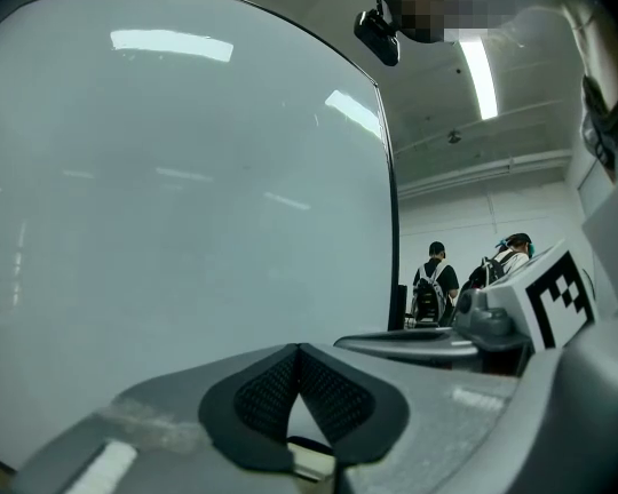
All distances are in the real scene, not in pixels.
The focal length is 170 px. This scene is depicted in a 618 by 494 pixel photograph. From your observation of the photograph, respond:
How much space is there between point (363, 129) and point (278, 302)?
1.104ft

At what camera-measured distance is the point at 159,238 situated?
107 millimetres

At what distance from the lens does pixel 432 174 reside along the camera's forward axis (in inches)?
106.03

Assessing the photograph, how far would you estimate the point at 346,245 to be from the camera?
224 millimetres

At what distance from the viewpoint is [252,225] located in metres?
0.156

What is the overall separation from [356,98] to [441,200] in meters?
3.354

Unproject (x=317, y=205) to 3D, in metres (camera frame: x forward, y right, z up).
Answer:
(0.206, 0.011, 0.050)

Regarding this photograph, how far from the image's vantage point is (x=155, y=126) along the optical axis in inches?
4.12

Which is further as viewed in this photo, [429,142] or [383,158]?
[429,142]

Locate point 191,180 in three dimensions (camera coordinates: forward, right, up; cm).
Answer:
(12.6, -10.1, 6.0)

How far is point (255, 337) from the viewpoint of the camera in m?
0.143

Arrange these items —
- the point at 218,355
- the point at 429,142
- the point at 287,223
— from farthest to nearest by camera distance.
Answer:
the point at 429,142 → the point at 287,223 → the point at 218,355

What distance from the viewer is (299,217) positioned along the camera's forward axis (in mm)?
188

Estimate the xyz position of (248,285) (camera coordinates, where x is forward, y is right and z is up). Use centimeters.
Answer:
(14.7, -5.4, -3.5)

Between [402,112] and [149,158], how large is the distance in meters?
3.438

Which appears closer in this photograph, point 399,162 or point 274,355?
point 274,355

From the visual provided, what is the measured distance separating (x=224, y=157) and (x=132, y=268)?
12.8 centimetres

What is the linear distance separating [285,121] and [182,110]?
122mm

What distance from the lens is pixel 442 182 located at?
259.6 centimetres

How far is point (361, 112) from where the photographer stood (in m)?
0.301

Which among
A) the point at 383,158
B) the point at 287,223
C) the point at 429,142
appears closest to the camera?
the point at 287,223

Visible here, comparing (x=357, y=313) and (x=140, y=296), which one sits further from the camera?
(x=357, y=313)

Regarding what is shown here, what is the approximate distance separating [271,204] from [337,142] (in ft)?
0.527
